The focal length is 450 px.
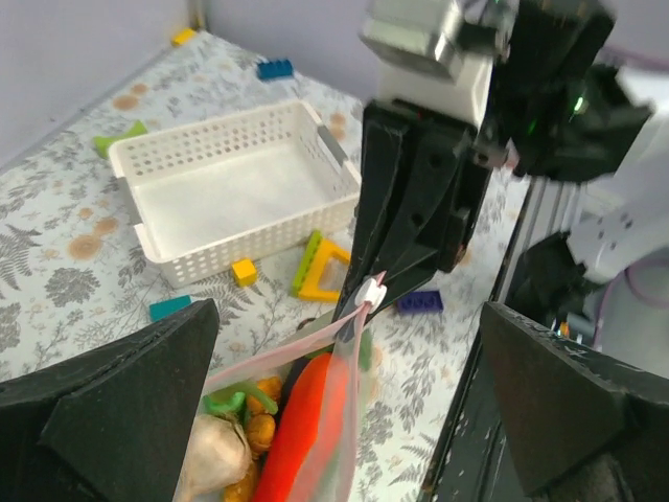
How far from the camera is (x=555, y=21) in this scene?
0.229m

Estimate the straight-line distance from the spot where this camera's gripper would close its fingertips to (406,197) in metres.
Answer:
0.102

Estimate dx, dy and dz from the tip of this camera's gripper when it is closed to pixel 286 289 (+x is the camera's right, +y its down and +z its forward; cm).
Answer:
(-6.8, 3.1, 46.5)

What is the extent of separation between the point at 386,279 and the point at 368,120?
0.285 ft

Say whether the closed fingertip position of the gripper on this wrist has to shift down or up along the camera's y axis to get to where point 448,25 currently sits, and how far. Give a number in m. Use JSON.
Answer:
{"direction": "up", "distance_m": 0.111}

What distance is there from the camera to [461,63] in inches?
7.70

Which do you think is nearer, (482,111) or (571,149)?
(482,111)

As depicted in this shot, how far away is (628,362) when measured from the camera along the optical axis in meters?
0.609

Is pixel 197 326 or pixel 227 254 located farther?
pixel 227 254

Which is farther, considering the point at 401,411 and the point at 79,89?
the point at 79,89

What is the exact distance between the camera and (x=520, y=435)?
0.369ft

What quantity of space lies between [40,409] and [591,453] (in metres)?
0.092

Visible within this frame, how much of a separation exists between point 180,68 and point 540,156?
2.417 feet

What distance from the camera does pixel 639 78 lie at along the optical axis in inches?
11.97

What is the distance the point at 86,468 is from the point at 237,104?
0.794m

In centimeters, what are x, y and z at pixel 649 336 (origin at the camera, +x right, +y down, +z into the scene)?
(46.6, 12.6, 63.7)

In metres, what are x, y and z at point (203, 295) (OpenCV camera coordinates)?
(-0.171, 0.058, 0.594)

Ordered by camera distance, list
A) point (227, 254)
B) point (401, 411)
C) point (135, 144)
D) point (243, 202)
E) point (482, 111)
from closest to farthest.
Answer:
point (482, 111)
point (401, 411)
point (227, 254)
point (135, 144)
point (243, 202)

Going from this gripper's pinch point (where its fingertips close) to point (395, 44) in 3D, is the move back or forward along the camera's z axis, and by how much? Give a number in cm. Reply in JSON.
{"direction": "forward", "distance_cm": 3.9}

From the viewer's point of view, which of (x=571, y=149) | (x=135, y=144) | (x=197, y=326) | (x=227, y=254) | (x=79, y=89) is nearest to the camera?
(x=197, y=326)

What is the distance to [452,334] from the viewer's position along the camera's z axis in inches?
23.86

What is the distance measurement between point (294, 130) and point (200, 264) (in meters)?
0.293

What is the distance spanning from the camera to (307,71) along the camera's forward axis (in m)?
0.891

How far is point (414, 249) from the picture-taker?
266mm

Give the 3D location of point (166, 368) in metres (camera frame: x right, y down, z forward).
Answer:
(-0.041, 0.029, 0.111)

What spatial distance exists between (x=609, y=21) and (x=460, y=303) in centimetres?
44.5

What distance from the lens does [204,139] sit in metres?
0.673
